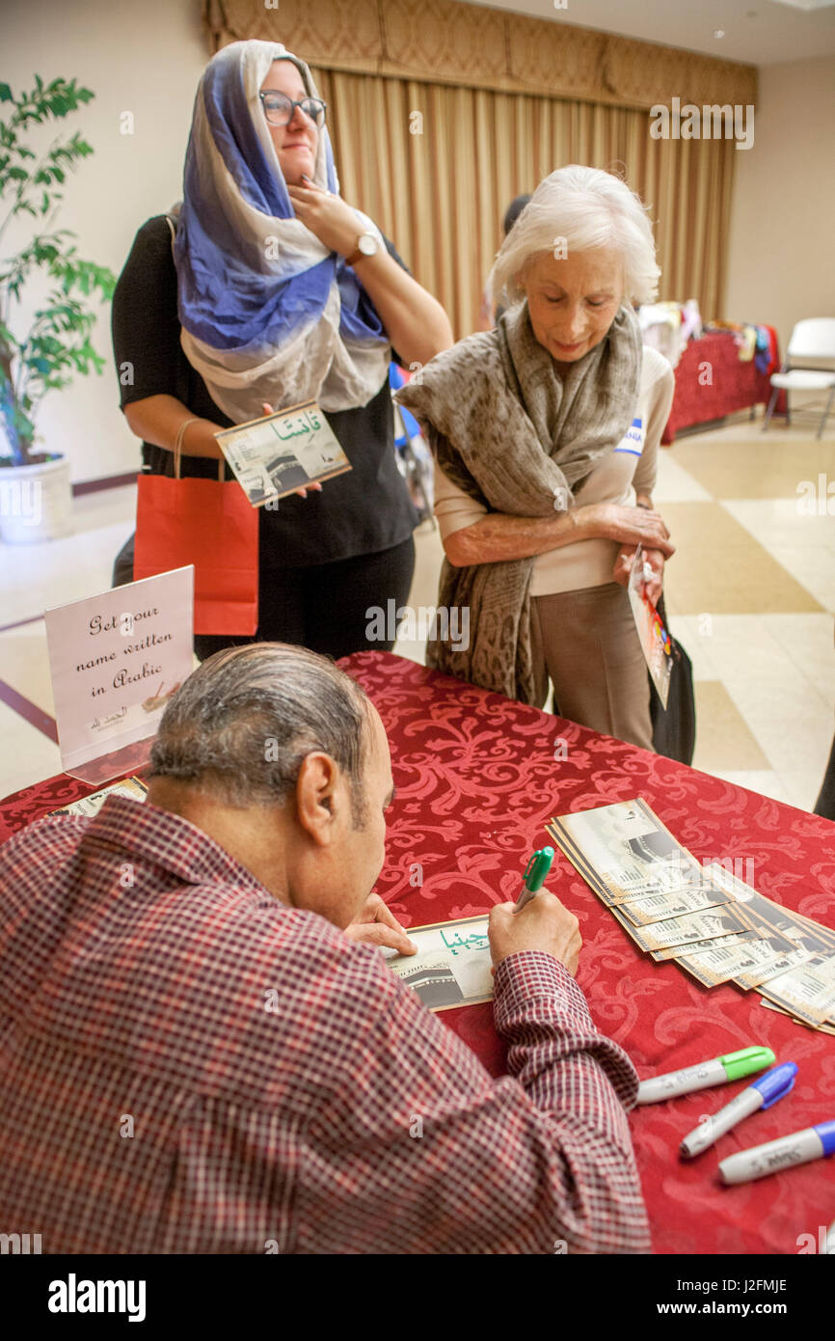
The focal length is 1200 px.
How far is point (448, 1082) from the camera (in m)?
1.049
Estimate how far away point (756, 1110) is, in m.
1.185
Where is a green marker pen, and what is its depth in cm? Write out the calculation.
Pixel: (705, 1075)
Edges: (638, 1094), (773, 1054)
Span in pixels = √((773 - 638)² + (1094 - 1054)²) = 141 px
Physical span ≈ 14.2 cm
Depth = focal length × physical span / span in pixels = 1200 × 14.2 / 141 = 120.9 cm
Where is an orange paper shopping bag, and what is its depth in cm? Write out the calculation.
Pixel: (202, 545)
Edges: (161, 475), (254, 632)
Span in pixels = √((254 - 161)² + (632 - 475)²) = 182 px
Physical span ≈ 28.0 cm
Depth = focal length × physical span / span in pixels = 1200 × 28.0 / 182 = 184.6 cm
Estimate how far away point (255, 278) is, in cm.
189.6
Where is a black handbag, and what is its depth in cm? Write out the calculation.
Pixel: (677, 705)
Edges: (662, 594), (679, 762)
Span in pixels = √((679 - 662)² + (762 - 594)²) = 169 px
Physical span ≈ 31.8 cm
Depth = focal length × physical span / span in pixels = 1200 × 31.8 / 169 = 225.8 cm
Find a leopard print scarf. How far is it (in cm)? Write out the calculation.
Pixel: (516, 468)
Edges: (476, 681), (525, 303)
Span in pixels = √((525 - 476)² + (681 - 303)²) = 381 px
Physical span ≈ 61.1 cm
Depth = focal length × physical span / span in pixels = 1200 × 61.1 / 381 = 192.4 cm
